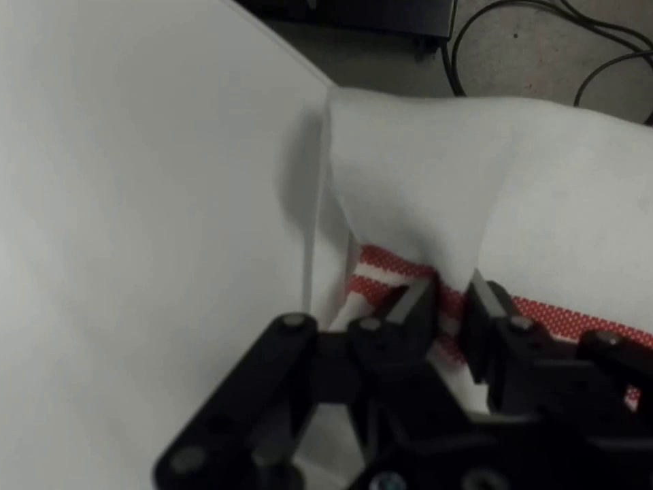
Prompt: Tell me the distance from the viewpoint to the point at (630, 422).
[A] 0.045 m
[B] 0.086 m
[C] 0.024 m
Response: [B]

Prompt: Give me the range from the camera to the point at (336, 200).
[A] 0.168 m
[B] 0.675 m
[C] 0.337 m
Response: [A]

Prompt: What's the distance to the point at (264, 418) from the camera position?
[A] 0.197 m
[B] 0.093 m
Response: [B]

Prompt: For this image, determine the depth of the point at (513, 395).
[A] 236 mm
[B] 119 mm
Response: [B]

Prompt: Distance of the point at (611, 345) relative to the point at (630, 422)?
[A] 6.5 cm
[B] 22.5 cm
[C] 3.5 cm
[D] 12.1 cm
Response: [C]

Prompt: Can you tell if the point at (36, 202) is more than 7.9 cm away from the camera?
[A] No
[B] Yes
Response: [B]

